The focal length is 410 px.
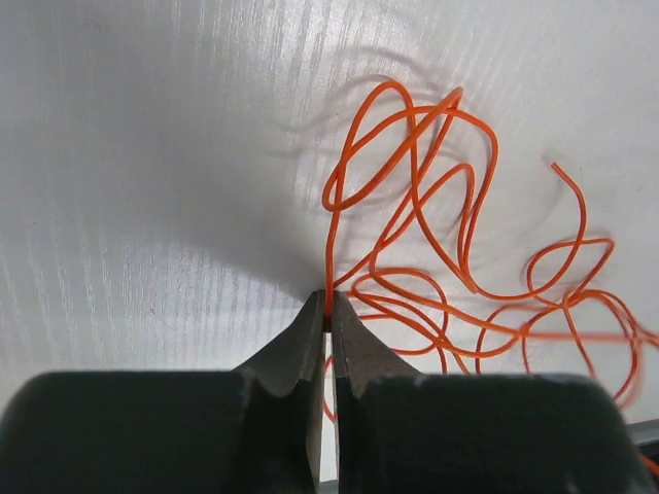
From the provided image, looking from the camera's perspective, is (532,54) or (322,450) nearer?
(322,450)

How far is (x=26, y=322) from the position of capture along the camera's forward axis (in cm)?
12.4

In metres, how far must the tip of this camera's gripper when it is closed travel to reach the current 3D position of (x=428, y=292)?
0.052

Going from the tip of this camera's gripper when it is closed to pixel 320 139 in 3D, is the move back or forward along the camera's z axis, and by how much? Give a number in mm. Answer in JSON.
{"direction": "back", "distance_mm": 33}

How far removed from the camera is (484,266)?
0.170 m

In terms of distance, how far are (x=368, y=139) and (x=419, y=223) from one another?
4.1cm

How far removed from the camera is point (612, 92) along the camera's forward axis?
0.136 meters

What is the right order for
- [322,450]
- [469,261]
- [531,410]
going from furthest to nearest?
[469,261], [322,450], [531,410]

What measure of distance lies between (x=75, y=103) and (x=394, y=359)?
92mm

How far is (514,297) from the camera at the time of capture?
187mm

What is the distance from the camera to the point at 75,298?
124mm

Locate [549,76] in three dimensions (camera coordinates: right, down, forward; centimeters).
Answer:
(7.4, -5.6, 12.6)

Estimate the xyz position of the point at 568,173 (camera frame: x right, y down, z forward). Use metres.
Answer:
(0.097, -0.031, 0.153)

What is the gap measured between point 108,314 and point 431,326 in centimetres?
13.0

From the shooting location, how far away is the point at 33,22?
0.084 metres

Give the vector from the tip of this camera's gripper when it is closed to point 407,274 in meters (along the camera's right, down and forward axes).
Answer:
(0.037, -0.009, 0.010)

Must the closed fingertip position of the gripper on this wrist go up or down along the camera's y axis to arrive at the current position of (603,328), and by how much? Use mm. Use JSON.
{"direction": "down", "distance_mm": 27}

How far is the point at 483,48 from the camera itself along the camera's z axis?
11.4cm

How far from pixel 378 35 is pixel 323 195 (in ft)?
0.153

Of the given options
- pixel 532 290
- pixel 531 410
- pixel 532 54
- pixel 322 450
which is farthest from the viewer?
pixel 532 290

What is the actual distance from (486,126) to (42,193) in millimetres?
127

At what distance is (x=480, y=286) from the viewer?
0.177m

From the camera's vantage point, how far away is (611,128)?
0.146 meters

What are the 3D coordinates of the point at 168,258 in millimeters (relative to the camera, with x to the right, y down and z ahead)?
(-45, 1, 125)

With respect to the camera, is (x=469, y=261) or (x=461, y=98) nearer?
(x=461, y=98)

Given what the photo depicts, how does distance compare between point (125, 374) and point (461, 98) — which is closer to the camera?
point (125, 374)
